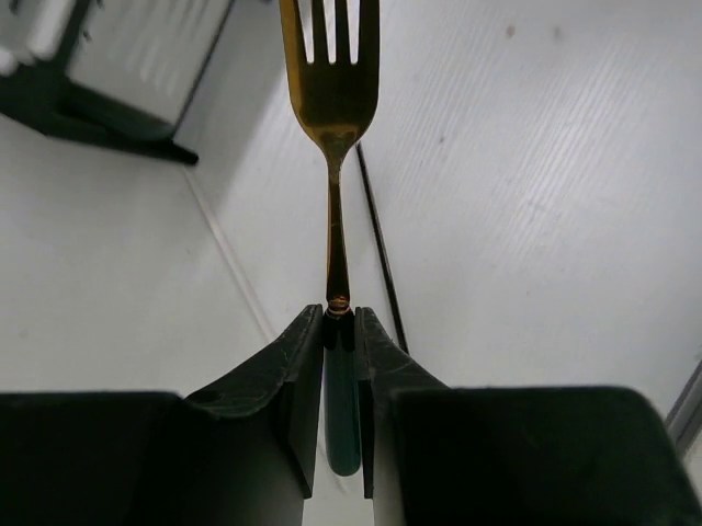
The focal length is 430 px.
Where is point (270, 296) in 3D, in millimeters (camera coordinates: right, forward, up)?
(-51, 263, -17)

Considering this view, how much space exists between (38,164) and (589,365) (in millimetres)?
358

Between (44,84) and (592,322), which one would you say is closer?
(44,84)

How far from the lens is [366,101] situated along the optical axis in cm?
11.5

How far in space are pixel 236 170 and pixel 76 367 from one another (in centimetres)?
16.1

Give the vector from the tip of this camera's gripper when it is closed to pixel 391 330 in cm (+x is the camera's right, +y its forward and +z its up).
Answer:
(2.9, 11.8, -2.2)

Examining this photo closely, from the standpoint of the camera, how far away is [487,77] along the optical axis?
9.61 inches

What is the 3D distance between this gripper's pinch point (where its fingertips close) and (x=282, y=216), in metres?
0.121

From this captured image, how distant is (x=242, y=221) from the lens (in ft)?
0.836

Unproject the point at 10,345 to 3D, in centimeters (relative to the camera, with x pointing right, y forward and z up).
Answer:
(-21.4, 26.4, -4.8)

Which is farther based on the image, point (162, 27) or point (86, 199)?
point (86, 199)

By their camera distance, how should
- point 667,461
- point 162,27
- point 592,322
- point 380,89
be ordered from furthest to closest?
point 592,322 → point 380,89 → point 162,27 → point 667,461

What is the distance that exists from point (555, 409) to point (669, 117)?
29.4 cm

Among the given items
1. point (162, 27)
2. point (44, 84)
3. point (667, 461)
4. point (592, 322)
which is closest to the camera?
point (667, 461)

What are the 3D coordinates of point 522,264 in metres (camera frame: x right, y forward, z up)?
(0.103, 0.263, 0.003)

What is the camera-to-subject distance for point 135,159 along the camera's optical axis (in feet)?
0.812

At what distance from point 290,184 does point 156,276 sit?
99mm

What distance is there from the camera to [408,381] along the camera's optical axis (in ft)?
0.267

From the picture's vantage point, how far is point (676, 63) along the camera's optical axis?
0.803ft

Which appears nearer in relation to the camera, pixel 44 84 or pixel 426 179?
pixel 44 84

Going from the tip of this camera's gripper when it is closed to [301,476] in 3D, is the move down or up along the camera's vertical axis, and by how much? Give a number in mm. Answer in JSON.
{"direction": "down", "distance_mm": 27}

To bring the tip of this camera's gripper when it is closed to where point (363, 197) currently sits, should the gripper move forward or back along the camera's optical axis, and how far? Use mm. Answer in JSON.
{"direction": "forward", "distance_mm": 105}

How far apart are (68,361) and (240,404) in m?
0.259

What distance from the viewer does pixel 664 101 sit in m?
0.248

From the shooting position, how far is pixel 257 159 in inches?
9.81

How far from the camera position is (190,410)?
40 mm

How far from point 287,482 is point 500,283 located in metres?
0.218
